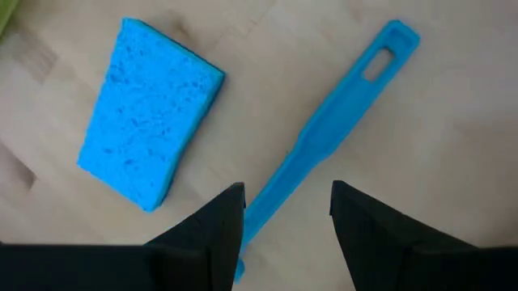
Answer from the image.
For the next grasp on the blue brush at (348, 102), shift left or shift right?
right
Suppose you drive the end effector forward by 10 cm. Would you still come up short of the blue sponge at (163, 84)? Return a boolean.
false
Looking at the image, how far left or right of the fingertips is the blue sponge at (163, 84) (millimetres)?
left by 67 mm
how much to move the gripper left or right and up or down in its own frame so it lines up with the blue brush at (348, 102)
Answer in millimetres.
right by 35 mm, then up by 30 mm
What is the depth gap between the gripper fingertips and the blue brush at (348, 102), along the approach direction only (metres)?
0.037 m
